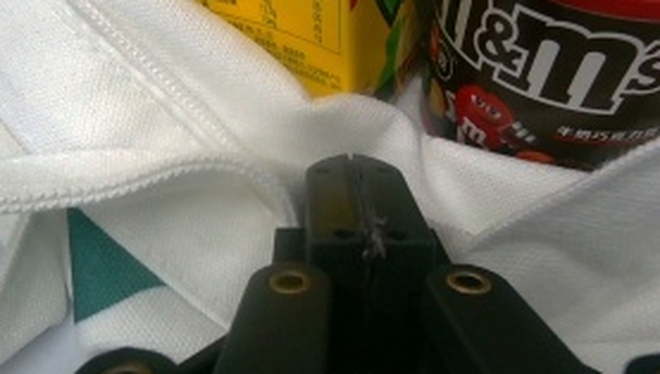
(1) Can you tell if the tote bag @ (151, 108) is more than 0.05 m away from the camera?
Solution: yes
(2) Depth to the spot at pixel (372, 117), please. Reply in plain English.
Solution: Looking through the camera, the spot at pixel (372, 117) is about 0.100 m away.
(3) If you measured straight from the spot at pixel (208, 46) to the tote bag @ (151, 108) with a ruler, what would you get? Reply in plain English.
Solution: The real-world distance between the spot at pixel (208, 46) and the tote bag @ (151, 108) is approximately 0.014 m.
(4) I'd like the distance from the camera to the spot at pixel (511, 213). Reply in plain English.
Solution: From the viewpoint of this photo, the spot at pixel (511, 213) is 0.099 m away.
